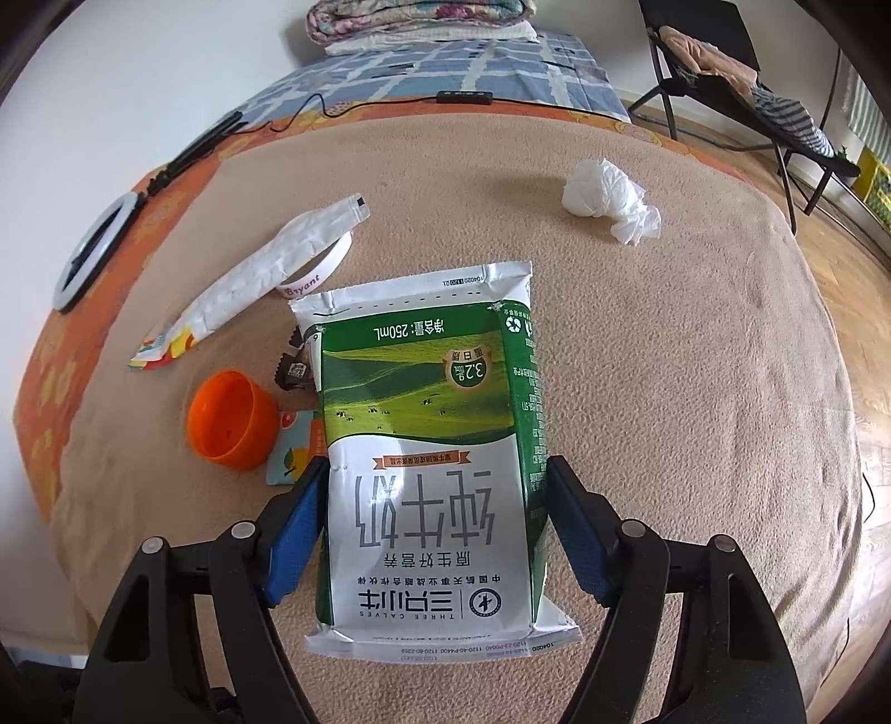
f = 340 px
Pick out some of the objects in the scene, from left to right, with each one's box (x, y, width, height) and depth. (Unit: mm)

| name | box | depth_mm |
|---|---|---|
| long white plastic packet | [129, 194, 241, 175] | 170 |
| orange plastic cup | [187, 370, 93, 101] | 149 |
| small brown wrapper | [275, 327, 39, 64] | 156 |
| white wristband | [276, 232, 76, 68] | 184 |
| black power strip | [435, 90, 58, 15] | 299 |
| crumpled white tissue | [562, 159, 99, 87] | 167 |

